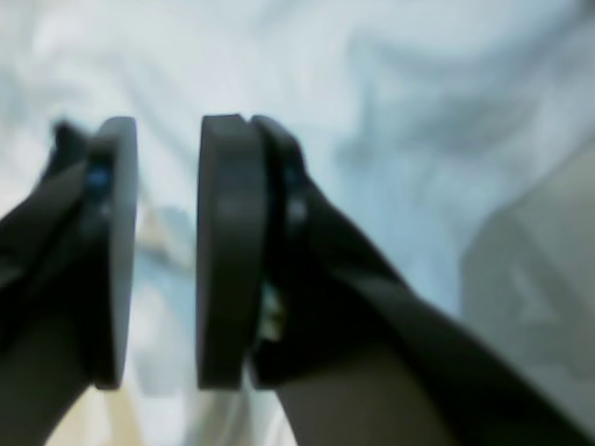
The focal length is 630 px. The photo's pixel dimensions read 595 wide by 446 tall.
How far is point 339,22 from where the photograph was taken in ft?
0.660

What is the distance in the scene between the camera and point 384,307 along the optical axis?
0.253 feet

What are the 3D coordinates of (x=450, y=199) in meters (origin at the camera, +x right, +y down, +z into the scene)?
(0.046, -0.008, 0.206)

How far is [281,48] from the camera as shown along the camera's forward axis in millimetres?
199

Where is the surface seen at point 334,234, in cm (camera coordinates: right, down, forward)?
(0.5, 0.1, 9.2)

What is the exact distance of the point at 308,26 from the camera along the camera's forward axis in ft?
0.658

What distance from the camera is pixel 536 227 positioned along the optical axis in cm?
23.6

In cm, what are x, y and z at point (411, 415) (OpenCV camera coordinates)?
(1.1, 2.0, 6.8)

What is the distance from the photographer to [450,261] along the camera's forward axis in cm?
21.1

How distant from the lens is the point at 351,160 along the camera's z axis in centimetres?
19.9

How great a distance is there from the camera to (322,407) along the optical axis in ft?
0.300

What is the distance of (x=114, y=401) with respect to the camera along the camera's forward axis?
0.653ft
